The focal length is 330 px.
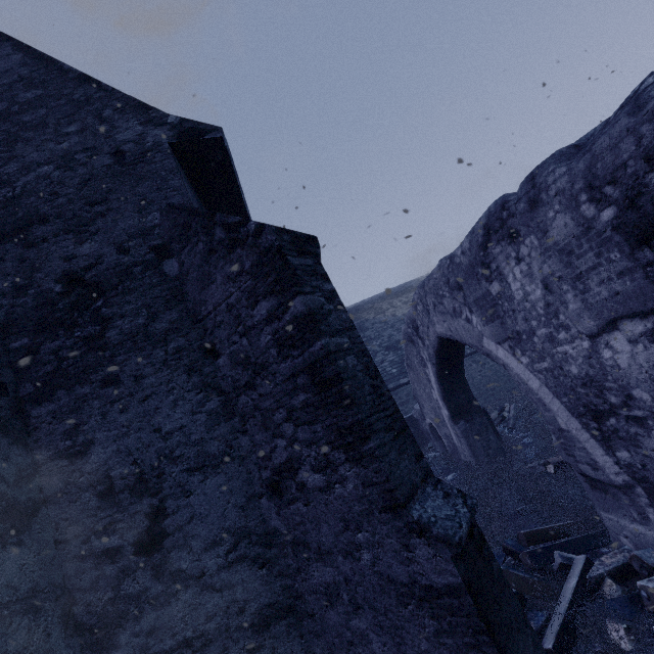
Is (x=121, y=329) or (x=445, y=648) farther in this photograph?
(x=121, y=329)

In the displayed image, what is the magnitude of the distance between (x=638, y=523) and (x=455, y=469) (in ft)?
19.6

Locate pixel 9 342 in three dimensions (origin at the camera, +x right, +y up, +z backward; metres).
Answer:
(-3.48, -0.17, -3.59)

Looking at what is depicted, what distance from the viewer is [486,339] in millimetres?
5086

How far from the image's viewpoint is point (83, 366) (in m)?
3.54

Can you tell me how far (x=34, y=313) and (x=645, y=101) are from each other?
5714mm

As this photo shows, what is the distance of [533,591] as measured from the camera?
12.7 ft

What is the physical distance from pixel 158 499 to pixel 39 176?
13.7 feet

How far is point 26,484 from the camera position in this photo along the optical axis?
10.2 ft

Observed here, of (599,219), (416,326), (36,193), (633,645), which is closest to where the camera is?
(599,219)

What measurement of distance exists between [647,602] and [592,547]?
1344 mm

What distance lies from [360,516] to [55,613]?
281cm

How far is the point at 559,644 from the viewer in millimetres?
3152

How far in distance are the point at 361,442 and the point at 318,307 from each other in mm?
1203

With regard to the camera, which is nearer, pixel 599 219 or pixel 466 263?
pixel 599 219

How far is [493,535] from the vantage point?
5.56 m

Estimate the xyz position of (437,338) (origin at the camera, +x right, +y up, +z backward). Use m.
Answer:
(2.48, -0.26, -7.32)

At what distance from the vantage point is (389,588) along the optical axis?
2486 mm

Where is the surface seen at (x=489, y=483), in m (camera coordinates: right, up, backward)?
(3.61, -3.47, -7.24)

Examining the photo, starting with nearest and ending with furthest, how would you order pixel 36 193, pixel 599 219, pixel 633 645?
pixel 599 219 → pixel 633 645 → pixel 36 193

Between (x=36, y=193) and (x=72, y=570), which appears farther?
(x=36, y=193)

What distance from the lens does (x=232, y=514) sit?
3203 mm

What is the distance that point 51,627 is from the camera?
2.76m
